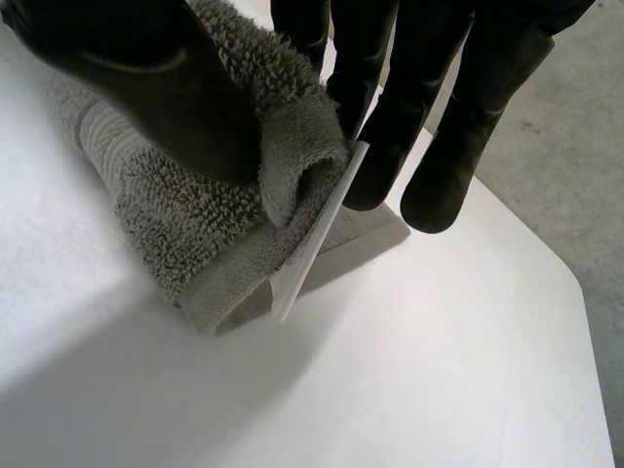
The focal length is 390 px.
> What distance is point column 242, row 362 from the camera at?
Roughly 7.5 in.
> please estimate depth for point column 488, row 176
Roughly 24.9 in.
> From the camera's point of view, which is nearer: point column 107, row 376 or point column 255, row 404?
Point column 107, row 376 is closer to the camera.
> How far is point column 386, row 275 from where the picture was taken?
That's 12.0 in.
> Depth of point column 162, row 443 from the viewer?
Close to 5.9 in.
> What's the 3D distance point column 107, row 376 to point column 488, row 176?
24.8 in
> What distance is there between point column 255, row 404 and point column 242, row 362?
About 0.8 in, straight-line.
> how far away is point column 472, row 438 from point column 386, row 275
My estimate is 4.9 in.
